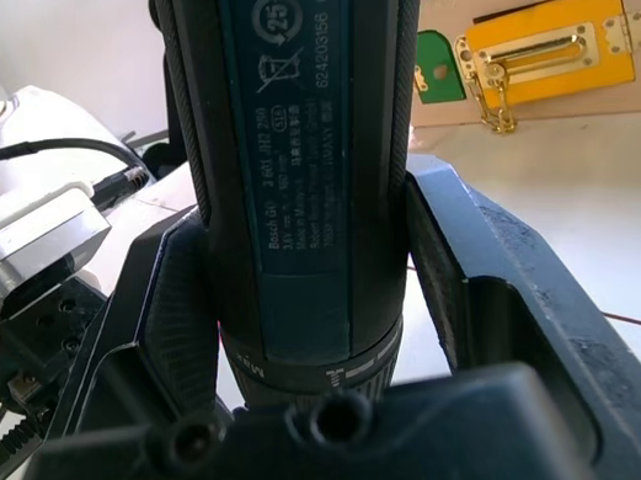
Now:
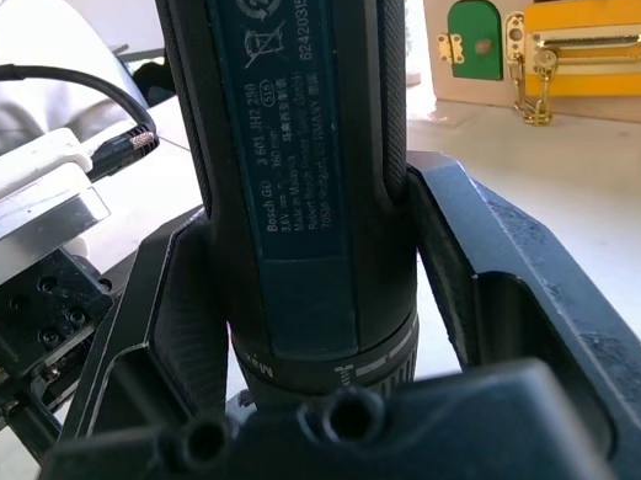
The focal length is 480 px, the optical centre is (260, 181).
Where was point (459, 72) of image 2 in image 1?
[426, 98]
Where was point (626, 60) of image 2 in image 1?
[566, 60]
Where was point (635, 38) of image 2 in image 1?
[569, 39]
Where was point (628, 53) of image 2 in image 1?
[565, 53]
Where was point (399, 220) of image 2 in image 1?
on the gripper
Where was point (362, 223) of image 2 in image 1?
on the gripper
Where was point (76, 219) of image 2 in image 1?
moved
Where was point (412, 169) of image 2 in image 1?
on the gripper
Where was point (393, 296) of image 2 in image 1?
on the gripper
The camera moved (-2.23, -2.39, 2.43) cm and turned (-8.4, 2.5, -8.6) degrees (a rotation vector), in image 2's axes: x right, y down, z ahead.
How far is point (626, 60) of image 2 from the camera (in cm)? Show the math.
Same point in image 1: (566, 60)
Lens distortion: too large to triangulate
Depth by eye ≈ 31.4 cm
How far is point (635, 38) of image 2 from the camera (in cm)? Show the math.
Same point in image 1: (569, 39)
Lens distortion: too large to triangulate
Depth by eye ≈ 30.3 cm
